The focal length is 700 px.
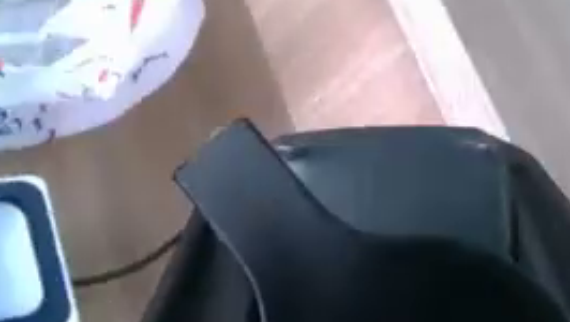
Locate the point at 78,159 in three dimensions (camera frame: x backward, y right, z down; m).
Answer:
(-0.491, -0.142, 0.000)

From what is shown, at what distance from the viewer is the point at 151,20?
451 mm

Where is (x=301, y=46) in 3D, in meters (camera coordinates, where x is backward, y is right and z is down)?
(-0.632, 0.016, -0.102)

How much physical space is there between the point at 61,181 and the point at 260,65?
0.801 feet

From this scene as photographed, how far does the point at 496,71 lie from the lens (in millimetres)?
332

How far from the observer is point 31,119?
0.429 m

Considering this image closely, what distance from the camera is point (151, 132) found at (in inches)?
21.43

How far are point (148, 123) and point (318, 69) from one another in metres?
0.158

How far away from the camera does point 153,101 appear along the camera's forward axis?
1.840 feet

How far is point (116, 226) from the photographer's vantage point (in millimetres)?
483

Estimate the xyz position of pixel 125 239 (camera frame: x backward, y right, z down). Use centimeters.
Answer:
(-48.0, -10.8, 5.3)

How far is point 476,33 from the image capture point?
34.2cm

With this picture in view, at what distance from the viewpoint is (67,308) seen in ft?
1.170

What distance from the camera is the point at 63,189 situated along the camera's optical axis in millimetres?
472

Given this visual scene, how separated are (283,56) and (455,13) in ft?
1.051

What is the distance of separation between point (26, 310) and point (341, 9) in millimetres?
367
